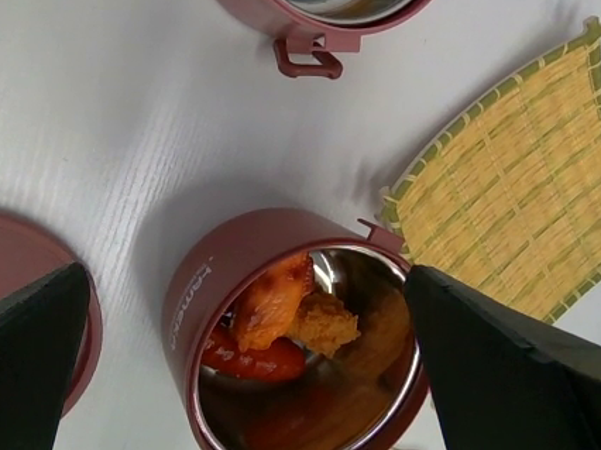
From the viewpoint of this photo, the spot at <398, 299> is 33.2 cm away.
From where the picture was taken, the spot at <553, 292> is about 47.9 cm away.
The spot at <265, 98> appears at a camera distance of 33.6 cm.
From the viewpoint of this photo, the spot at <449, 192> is 40.6 cm away.
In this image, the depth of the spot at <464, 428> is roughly 11.5 cm.
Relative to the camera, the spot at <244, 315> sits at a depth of 32.6 cm.
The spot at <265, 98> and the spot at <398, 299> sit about 14.5 cm from each other.
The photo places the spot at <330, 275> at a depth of 36.9 cm.
